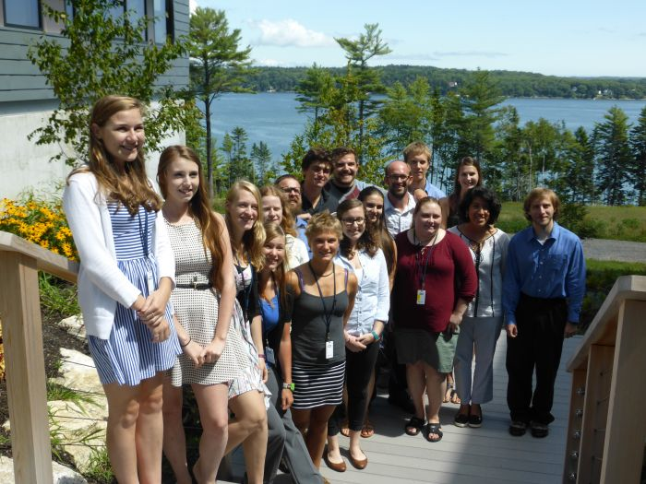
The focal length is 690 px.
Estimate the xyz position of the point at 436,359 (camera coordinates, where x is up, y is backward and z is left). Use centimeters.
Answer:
(-85, -503, -82)

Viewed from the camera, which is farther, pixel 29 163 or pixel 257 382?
pixel 29 163

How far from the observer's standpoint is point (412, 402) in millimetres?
5594

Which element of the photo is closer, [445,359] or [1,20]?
[445,359]

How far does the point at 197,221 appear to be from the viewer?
329cm

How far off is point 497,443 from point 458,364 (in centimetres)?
65

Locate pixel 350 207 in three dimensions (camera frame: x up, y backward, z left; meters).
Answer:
(0.23, -4.58, -0.18)

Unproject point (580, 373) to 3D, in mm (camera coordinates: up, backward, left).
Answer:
(-739, -3871, -1445)

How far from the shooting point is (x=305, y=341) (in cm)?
425

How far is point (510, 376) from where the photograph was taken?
5.36 meters

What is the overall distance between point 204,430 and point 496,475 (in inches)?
89.5

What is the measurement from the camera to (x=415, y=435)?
5.20 m

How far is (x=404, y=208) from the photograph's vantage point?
5.55m

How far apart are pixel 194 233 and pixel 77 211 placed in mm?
684

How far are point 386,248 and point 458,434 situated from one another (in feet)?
5.13

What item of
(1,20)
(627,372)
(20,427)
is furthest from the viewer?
(1,20)

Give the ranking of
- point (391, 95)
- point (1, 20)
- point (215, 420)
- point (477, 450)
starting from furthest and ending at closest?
point (391, 95), point (1, 20), point (477, 450), point (215, 420)

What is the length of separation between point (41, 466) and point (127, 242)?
0.93 meters

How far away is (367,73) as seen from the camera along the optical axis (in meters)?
68.9

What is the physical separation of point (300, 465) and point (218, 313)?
1.27 metres

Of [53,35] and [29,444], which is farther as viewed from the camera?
[53,35]

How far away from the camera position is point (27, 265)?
251cm

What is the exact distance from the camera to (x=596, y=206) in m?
59.1
